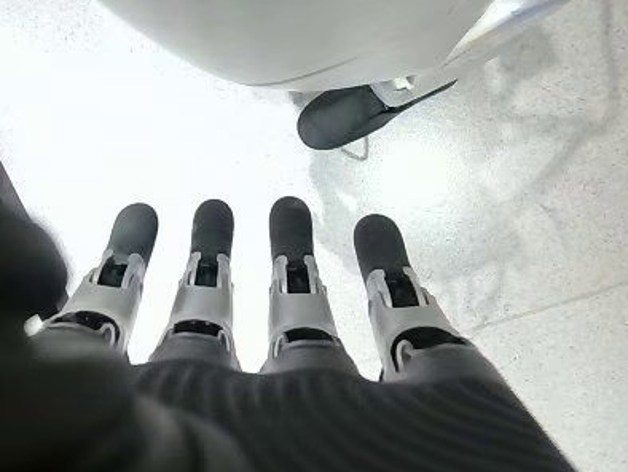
**How much distance separates the camera from the spot at pixel column 53, row 50?
(1) 42.6cm
(2) 65.1cm
(3) 152.0cm
(4) 99.5cm**
2

**Guess how far the spot at pixel column 478, row 145 is from the lens.
(1) 34.7cm
(2) 68.3cm**
2

**I'd like to know the distance between the spot at pixel column 47, row 90 and the spot at pixel column 526, row 176.
(1) 530.9cm
(2) 64.9cm
(3) 263.5cm
(4) 130.8cm**
2

